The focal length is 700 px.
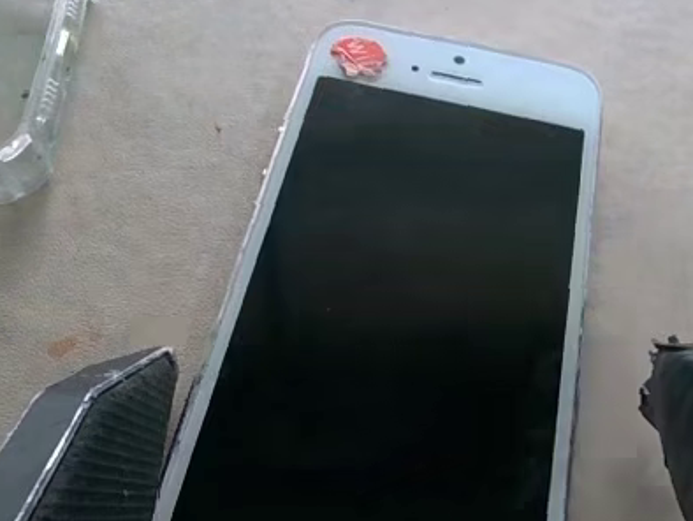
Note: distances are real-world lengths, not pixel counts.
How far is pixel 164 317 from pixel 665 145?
0.104m

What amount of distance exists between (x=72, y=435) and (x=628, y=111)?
12.6cm

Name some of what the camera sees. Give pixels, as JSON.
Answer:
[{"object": "white smartphone", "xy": [398, 370]}]

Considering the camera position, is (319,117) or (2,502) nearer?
(2,502)

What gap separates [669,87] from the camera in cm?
15.1

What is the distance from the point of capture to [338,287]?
0.112 m

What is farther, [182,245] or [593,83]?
[593,83]

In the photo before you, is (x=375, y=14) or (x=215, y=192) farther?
(x=375, y=14)

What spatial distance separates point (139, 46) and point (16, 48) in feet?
0.077

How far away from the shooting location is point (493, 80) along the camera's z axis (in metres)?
0.142

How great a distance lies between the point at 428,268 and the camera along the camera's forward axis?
4.56 inches

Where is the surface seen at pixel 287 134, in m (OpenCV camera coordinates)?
(-0.011, -0.023, 0.128)

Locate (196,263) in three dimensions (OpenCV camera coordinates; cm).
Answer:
(-2.6, 0.1, 12.0)

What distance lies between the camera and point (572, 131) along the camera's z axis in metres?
0.137

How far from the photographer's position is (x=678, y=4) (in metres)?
0.165

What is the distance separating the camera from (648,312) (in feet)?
0.397

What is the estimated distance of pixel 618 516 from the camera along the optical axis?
0.329ft

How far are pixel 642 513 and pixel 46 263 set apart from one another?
0.104 metres
